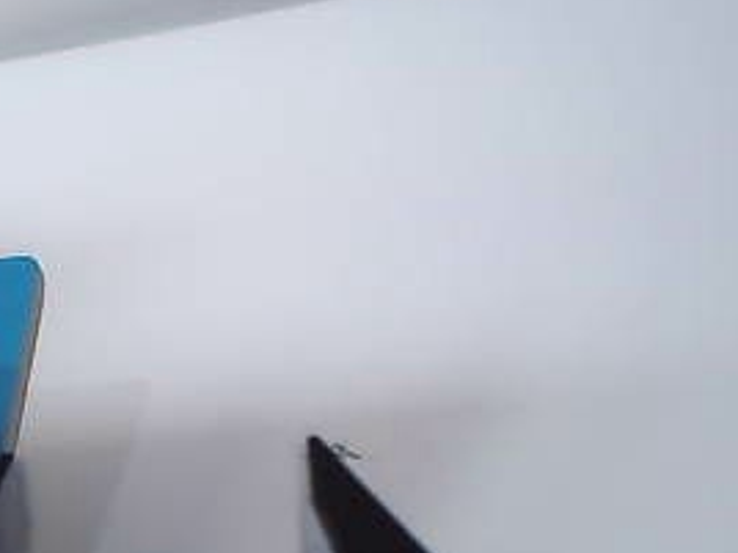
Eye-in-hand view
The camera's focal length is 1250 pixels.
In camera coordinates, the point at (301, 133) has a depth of 47 centimetres.
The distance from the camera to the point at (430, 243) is 39 centimetres.
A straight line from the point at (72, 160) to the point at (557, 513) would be 26 centimetres long.
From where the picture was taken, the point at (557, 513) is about 30 centimetres away.
